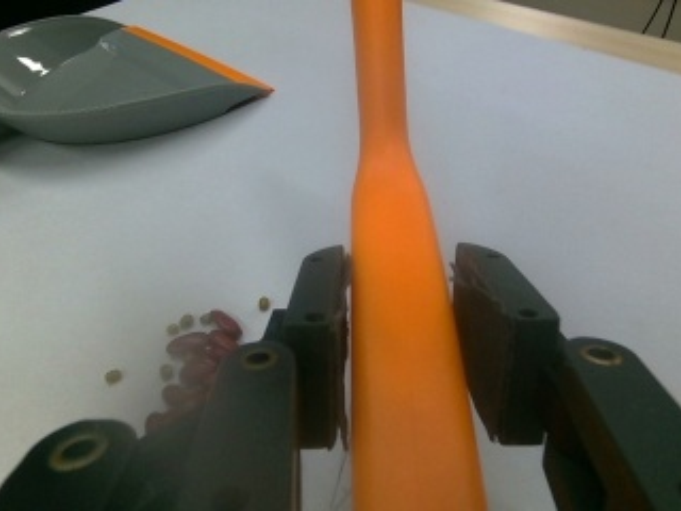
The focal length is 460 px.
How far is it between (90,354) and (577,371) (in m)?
0.174

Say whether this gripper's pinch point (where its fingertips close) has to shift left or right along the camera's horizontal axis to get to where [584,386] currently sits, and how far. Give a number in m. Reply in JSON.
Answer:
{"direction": "right", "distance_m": 0.018}

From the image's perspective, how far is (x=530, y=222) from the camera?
0.208 metres

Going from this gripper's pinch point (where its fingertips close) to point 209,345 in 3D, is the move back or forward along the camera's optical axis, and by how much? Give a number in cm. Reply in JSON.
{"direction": "forward", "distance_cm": 6.3}

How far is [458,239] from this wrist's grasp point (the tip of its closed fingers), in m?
0.102

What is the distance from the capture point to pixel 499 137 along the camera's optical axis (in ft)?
0.833

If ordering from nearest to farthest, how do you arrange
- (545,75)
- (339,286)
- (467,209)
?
(339,286), (467,209), (545,75)

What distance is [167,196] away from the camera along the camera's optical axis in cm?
24.1

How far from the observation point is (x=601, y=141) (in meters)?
0.245

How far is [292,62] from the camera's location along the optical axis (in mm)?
334

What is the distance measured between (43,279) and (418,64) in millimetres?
258

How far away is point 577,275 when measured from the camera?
18.5 cm

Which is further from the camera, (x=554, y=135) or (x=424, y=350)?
(x=554, y=135)

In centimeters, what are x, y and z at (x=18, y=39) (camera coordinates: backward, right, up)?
(-33.9, -23.1, 15.5)

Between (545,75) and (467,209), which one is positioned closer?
(467,209)

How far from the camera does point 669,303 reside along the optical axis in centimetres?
17.3

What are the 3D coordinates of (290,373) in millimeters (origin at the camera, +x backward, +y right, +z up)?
(-65, -7, -17)

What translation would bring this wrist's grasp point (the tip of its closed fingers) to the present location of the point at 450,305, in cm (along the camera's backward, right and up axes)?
(1.9, 0.9, -0.4)

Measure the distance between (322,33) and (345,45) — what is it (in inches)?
1.25

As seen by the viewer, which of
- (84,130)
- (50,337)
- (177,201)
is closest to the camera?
(50,337)

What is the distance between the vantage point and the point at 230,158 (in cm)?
26.0

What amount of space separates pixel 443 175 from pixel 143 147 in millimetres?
174

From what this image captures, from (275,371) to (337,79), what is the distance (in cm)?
28.1

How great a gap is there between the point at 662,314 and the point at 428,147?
0.137m

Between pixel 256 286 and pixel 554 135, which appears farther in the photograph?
pixel 554 135

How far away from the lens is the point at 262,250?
0.209 meters

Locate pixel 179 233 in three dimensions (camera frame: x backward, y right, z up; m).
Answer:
(-0.221, -0.076, 0.011)
